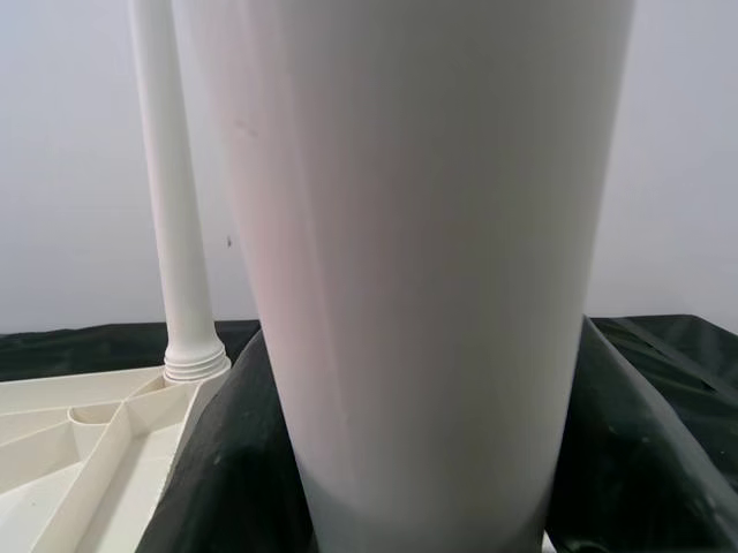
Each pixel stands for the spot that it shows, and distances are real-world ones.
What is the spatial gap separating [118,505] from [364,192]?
0.321 m

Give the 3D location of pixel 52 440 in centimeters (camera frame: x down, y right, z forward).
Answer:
(11.9, -22.4, 32.9)

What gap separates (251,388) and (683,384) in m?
0.563

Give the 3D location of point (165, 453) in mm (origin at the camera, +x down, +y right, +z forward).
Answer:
(134, -151, 344)

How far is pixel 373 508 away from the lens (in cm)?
5.8

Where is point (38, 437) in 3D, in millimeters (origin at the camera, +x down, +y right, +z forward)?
(116, -233, 328)

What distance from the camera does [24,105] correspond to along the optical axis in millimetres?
473

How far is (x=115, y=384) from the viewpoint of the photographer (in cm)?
37.1

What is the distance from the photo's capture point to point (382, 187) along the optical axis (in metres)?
0.051

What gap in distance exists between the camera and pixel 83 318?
1.696ft

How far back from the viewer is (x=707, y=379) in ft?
1.635

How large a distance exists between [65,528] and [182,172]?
249mm

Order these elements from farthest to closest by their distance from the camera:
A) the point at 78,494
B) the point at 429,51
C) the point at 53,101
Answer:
the point at 53,101 → the point at 78,494 → the point at 429,51

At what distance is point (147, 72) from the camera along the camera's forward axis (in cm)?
32.9

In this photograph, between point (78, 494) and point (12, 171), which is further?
point (12, 171)

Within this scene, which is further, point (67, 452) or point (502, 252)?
point (67, 452)

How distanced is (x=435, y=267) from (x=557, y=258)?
0.050ft

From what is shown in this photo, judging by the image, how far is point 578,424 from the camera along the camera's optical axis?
61mm

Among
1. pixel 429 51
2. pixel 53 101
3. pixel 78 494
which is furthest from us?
pixel 53 101

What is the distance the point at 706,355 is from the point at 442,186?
1.913 feet

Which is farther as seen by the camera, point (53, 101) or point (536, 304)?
point (53, 101)

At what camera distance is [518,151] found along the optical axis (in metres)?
0.050

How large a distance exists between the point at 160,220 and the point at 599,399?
0.382m
